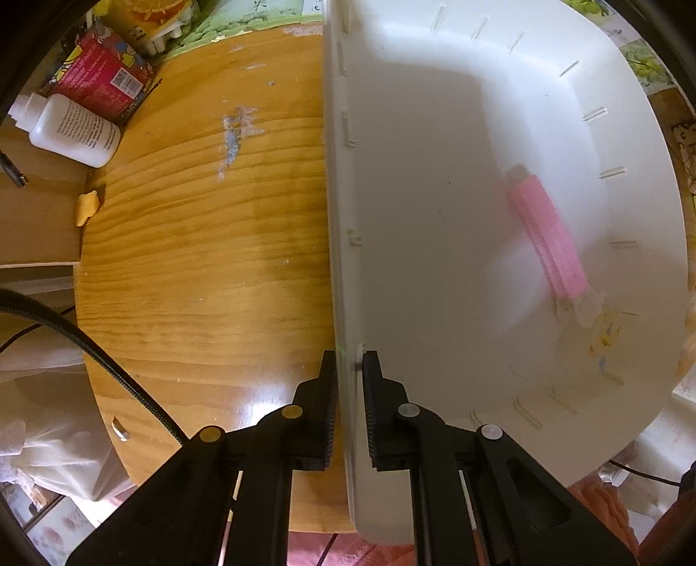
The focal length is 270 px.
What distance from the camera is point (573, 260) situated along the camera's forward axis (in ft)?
0.493

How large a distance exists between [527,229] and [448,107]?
10.2 centimetres

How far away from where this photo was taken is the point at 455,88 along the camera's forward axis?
140 mm

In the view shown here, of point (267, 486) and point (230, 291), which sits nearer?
point (267, 486)

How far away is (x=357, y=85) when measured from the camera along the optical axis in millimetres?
139

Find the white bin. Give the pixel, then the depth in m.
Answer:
(435, 153), 0.146 m

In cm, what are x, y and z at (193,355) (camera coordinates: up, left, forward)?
(-4.4, 10.7, 15.8)

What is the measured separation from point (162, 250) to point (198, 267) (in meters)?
0.035

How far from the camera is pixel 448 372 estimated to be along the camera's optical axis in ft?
0.529

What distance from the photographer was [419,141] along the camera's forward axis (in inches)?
5.70

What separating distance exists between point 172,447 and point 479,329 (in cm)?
26.5

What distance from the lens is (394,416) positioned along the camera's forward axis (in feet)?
0.258

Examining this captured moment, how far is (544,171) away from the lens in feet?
0.488

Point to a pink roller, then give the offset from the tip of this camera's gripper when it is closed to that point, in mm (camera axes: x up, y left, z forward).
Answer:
(548,235), offset (74, -144, 19)

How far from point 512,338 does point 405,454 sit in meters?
0.136

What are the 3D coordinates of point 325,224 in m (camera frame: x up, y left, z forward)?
(0.039, 0.014, 0.153)

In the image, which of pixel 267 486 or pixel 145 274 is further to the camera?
pixel 145 274

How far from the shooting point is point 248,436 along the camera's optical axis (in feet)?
0.234

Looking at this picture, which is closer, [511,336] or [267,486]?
[267,486]
